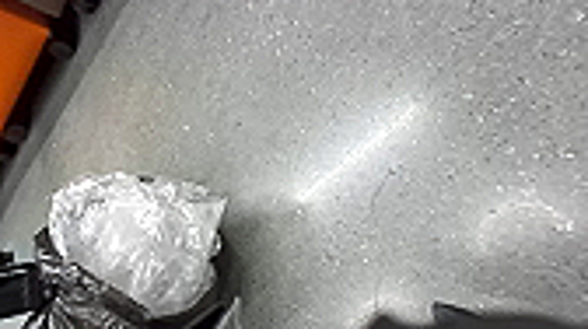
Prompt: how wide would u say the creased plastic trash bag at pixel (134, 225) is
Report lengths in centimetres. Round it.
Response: 11 centimetres, roughly.

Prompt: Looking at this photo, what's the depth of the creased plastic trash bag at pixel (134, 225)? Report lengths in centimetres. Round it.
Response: The depth is 32 centimetres.

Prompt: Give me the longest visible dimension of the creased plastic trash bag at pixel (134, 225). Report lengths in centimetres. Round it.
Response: Roughly 16 centimetres.

